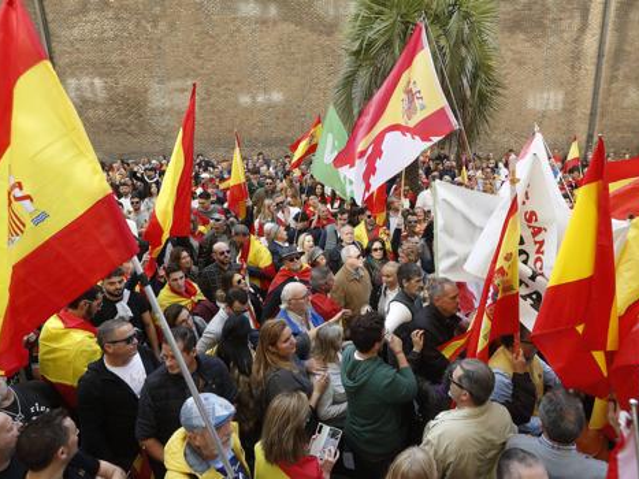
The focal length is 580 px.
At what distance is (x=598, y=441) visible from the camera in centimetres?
275

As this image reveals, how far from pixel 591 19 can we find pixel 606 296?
72.6ft

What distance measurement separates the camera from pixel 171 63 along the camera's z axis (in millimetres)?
21894

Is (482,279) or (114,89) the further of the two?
(114,89)

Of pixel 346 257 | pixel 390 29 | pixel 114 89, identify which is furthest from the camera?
pixel 114 89

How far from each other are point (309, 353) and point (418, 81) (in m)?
2.62

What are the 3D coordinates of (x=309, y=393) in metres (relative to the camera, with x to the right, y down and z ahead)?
(-0.05, 0.87, 3.27)

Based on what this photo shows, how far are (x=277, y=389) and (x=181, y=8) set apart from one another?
834 inches

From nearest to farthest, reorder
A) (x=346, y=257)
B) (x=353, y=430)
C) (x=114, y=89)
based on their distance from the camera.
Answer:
(x=353, y=430) < (x=346, y=257) < (x=114, y=89)

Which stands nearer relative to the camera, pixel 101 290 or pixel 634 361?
pixel 634 361

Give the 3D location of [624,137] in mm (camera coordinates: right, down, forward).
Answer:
(11797, -3941, 22077)

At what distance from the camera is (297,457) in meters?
2.40

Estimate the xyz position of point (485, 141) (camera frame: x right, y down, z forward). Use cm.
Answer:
(642, -379, 2229)

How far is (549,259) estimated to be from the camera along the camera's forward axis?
3.42m

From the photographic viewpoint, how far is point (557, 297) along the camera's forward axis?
2629mm

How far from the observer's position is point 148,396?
2.92m

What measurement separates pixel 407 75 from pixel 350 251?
162 cm

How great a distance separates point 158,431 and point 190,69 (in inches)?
818

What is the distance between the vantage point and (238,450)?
256cm

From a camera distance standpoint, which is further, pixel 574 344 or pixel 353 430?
pixel 353 430

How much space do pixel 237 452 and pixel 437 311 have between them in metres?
1.64

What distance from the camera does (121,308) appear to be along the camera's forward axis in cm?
423

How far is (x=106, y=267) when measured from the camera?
2234 millimetres
